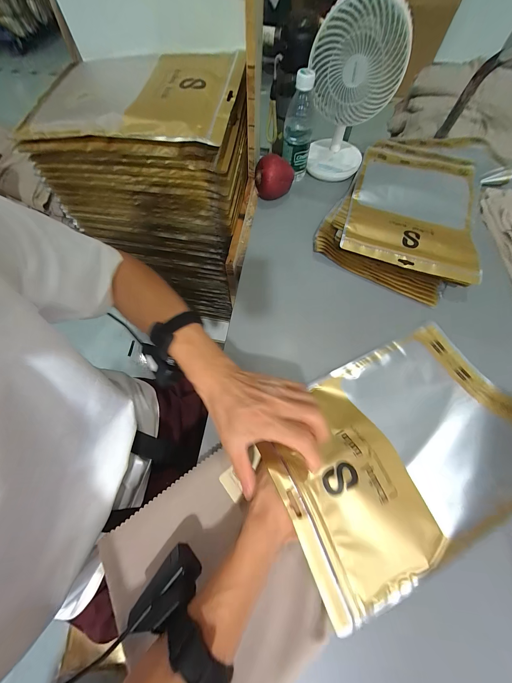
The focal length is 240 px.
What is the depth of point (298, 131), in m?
0.462
